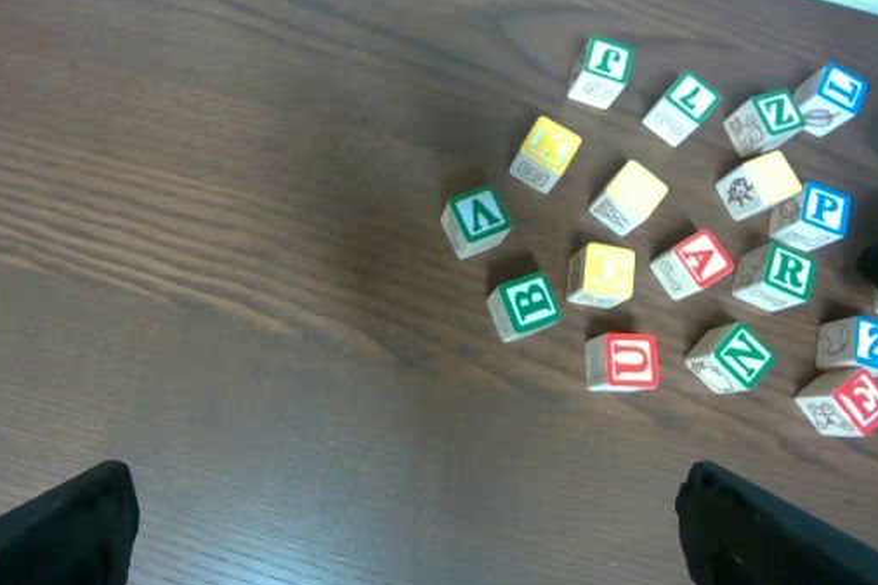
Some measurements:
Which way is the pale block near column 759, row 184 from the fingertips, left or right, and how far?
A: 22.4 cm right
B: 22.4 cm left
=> A: 22.4 cm right
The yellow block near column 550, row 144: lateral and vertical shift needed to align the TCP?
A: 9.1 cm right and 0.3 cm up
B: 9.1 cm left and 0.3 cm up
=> A: 9.1 cm right and 0.3 cm up
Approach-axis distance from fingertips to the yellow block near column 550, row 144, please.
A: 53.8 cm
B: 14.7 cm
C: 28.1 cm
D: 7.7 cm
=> C: 28.1 cm
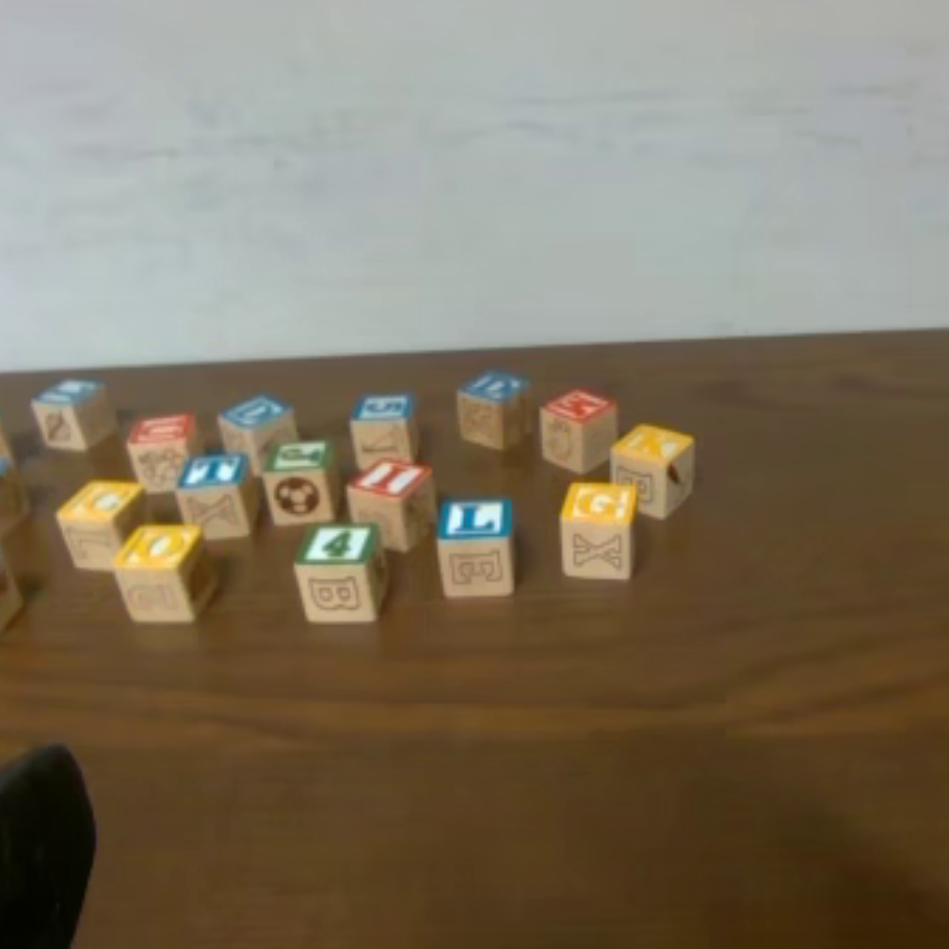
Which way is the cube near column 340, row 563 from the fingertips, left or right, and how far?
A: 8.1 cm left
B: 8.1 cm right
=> A: 8.1 cm left
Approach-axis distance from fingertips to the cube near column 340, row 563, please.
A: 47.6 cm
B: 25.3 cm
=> B: 25.3 cm
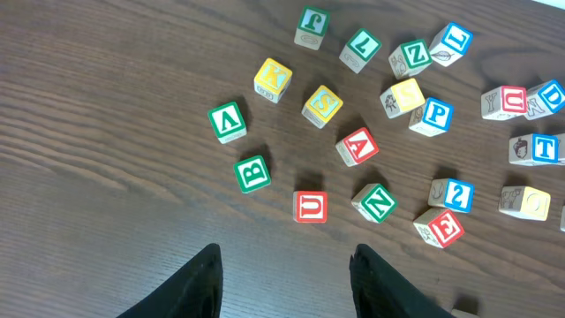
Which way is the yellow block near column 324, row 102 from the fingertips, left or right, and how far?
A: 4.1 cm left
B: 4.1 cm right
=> B: 4.1 cm right
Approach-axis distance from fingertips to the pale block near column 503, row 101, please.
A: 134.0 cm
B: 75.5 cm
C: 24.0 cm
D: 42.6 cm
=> C: 24.0 cm
